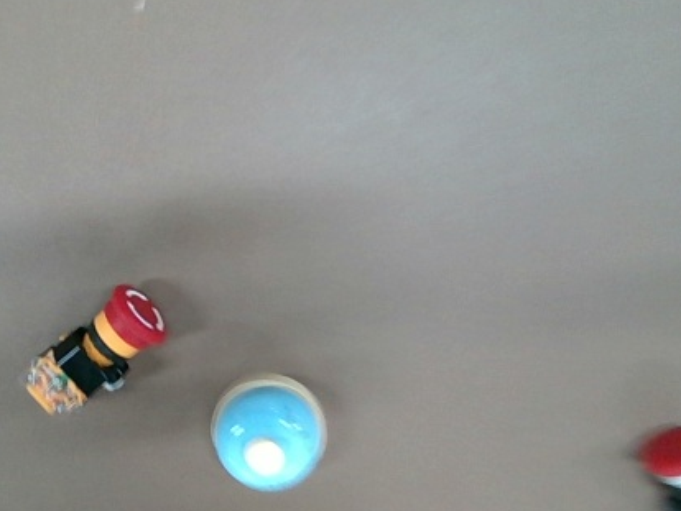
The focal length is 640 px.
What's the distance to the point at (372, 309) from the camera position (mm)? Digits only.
361
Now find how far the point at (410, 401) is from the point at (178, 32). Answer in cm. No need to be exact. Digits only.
24
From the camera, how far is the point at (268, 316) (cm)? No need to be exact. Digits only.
36
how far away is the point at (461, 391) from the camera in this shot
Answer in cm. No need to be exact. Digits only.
37
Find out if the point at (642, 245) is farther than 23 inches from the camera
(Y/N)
N
